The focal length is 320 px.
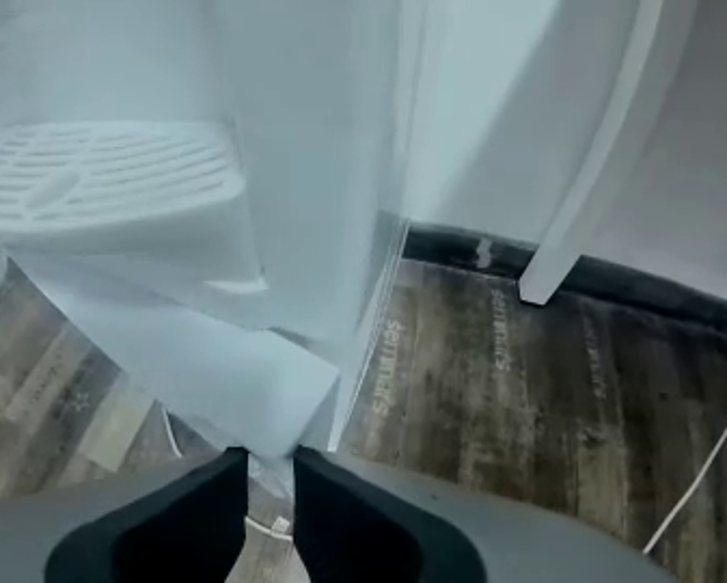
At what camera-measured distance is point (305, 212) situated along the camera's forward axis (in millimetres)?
70

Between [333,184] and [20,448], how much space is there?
27.14 inches

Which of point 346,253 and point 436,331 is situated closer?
point 346,253

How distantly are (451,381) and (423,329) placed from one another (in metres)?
0.102

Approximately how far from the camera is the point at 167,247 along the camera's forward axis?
72 mm

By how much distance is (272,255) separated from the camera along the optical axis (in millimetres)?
90

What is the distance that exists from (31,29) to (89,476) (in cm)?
56.5

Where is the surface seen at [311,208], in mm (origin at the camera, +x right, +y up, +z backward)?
(-11, 18, -69)

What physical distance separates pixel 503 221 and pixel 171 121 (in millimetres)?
586

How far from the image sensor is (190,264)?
0.100 metres

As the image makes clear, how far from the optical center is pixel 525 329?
61.0 cm

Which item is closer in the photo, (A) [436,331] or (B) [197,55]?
(B) [197,55]

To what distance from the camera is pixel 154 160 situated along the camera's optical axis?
0.073 m

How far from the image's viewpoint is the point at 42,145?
80 millimetres

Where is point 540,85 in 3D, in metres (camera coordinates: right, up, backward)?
(0.251, 0.268, -0.396)

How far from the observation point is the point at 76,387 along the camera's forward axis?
0.417 meters

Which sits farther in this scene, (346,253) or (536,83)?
(536,83)
